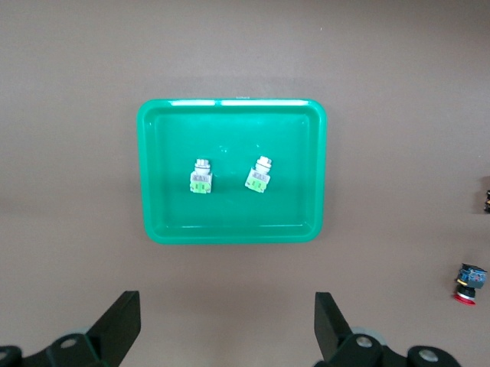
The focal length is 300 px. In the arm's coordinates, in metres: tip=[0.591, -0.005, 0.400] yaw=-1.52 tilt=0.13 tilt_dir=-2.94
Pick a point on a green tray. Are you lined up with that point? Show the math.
Green tray: pixel (228, 133)
Spot straight below the gripper: (237, 173)
Error right in the picture: about -0.015 m
Error up in the picture: about 0.077 m
Picture right, in the arm's axes = (cos(yaw), sin(yaw)) = (cos(-1.52), sin(-1.52)) = (0.051, -0.999)
Picture up, in the arm's axes = (-sin(yaw), cos(yaw)) = (0.999, 0.051)
Move = error right * picture right + error up * picture up = -0.015 * (0.051, -0.999) + 0.077 * (0.999, 0.051) = (0.076, 0.019) m
Goal = tip + move = (0.591, -0.005) + (0.076, 0.019) = (0.667, 0.014) m
Distance to move = sqrt(0.076^2 + 0.019^2) = 0.078 m
Lined up (within 0.02 m)? 0.078 >= 0.02, so no
